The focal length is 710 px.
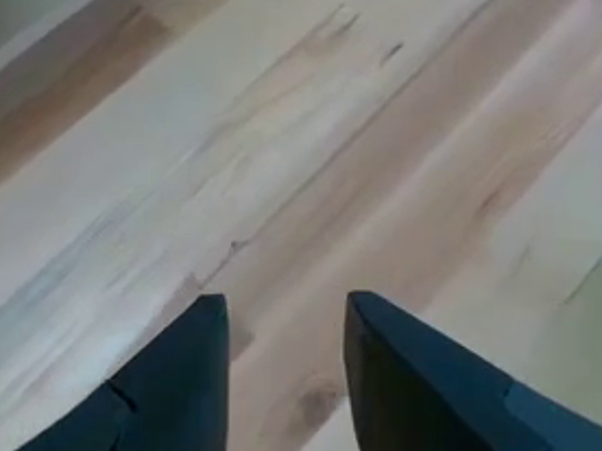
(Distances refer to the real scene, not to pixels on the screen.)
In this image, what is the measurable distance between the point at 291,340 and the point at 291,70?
135 mm

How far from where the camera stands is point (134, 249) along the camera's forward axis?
30.6 cm

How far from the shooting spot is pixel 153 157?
323mm

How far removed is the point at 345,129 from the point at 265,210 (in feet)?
0.19

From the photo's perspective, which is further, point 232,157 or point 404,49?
point 404,49

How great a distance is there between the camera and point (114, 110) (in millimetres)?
329

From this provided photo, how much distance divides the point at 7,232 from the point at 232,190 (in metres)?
0.10

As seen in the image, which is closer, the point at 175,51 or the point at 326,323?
the point at 326,323

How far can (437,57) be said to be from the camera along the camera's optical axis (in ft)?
1.20

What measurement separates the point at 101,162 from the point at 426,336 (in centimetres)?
25.6

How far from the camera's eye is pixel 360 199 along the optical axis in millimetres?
332

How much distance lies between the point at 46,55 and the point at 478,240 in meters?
0.22

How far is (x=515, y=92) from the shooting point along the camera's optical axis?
14.40 inches

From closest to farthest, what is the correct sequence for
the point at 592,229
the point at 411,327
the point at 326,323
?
1. the point at 411,327
2. the point at 326,323
3. the point at 592,229

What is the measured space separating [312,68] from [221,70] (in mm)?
46

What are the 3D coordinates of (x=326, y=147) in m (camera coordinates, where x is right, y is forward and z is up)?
(0.011, 0.339, 0.037)

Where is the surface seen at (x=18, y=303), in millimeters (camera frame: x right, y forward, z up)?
(-120, 290, -34)

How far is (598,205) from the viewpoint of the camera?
0.35m

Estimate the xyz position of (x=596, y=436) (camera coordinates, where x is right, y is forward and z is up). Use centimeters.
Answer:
(2.6, 6.7, -1.9)

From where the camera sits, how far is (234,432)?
0.937 feet

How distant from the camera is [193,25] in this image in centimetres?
35.4

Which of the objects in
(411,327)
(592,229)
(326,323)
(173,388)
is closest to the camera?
(173,388)

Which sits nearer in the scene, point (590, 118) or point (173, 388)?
point (173, 388)
